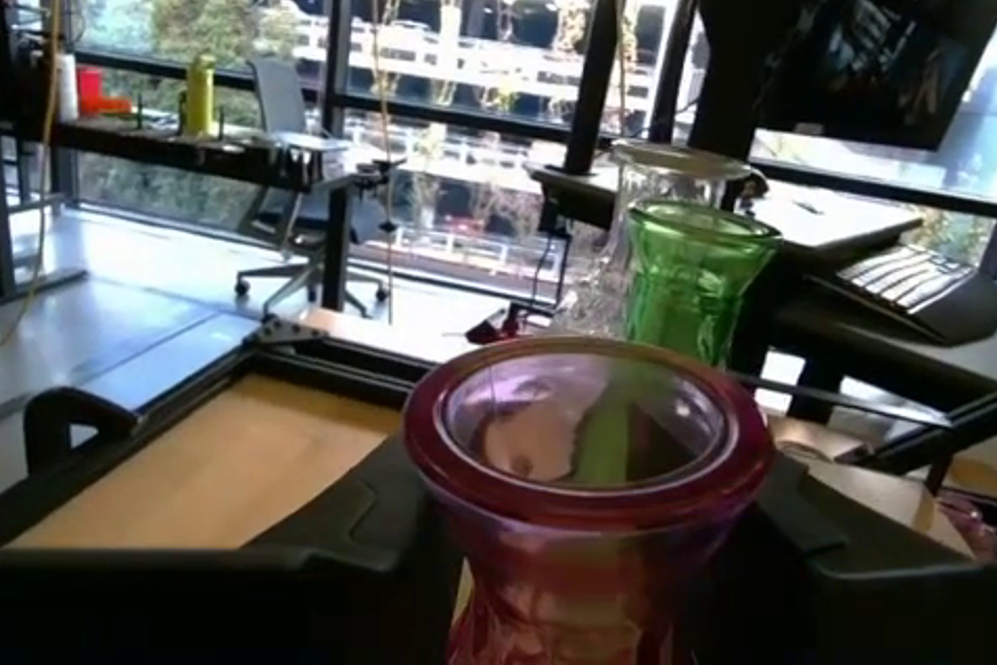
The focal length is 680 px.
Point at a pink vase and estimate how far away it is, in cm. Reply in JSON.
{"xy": [592, 444], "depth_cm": 9.2}
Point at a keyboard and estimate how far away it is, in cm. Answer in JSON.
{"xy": [912, 285], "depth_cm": 90.6}
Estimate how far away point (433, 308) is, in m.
3.058
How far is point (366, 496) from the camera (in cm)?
6.8
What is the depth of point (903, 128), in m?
1.004
